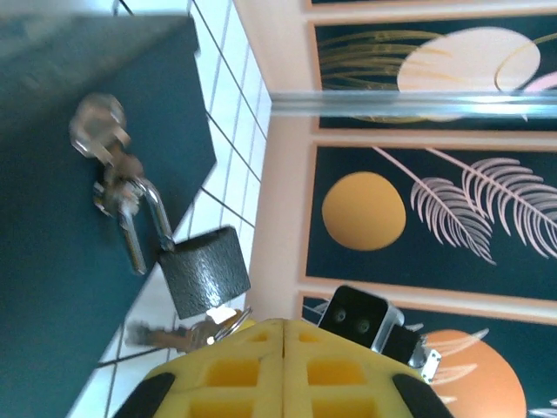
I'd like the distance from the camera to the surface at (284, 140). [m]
Approximately 0.832 metres.

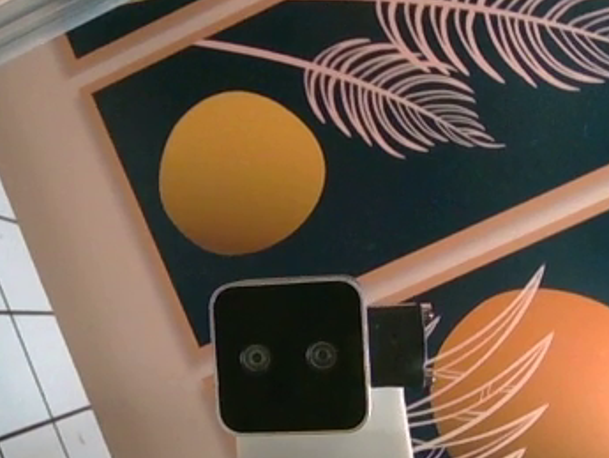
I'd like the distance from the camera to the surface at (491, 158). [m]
Approximately 0.742 metres.

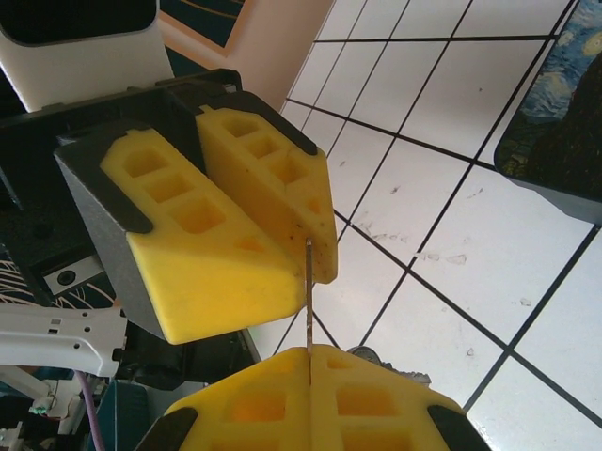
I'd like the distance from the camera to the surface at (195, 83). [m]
Approximately 0.136 metres.

